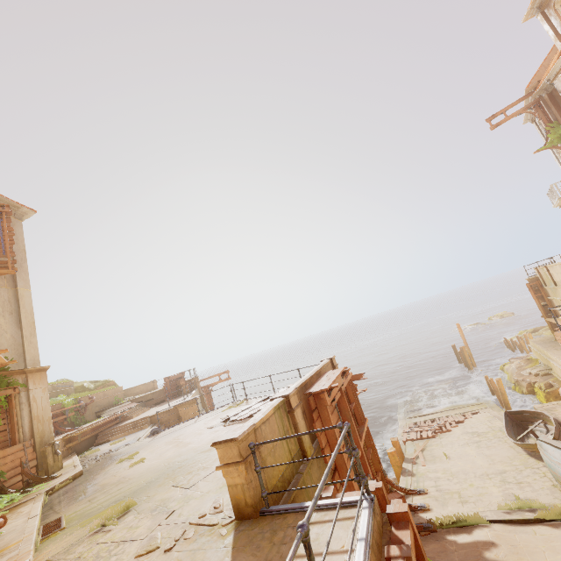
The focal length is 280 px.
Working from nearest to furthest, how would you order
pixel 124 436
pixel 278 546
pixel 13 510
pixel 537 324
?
pixel 278 546 → pixel 13 510 → pixel 124 436 → pixel 537 324

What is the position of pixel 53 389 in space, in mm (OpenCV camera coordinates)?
(-16926, 8152, 20953)

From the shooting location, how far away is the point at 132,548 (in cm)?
457

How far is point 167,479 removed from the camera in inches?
286

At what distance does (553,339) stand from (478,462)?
1698 cm

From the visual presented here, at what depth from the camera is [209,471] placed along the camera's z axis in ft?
22.4

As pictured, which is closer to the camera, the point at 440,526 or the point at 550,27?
the point at 440,526

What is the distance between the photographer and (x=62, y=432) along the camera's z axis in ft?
60.9

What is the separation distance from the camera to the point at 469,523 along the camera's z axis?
791cm

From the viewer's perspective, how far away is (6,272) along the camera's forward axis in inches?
471

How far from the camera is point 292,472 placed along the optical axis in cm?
580

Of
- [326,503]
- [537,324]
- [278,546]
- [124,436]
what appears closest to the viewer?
[278,546]

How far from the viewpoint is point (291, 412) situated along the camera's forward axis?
259 inches

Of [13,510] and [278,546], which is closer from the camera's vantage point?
[278,546]

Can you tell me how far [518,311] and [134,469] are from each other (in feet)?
273

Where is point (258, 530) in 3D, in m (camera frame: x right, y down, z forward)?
(-0.32, 3.55, 3.97)

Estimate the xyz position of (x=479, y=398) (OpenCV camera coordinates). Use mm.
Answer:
(16374, 9680, 23031)

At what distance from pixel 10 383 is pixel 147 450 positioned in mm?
6317

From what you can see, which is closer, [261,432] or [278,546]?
[278,546]

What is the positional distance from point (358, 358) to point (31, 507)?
245 feet

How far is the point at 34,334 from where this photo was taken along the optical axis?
43.9 feet

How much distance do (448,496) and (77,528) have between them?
10990 mm

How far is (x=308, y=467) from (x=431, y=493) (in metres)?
7.21
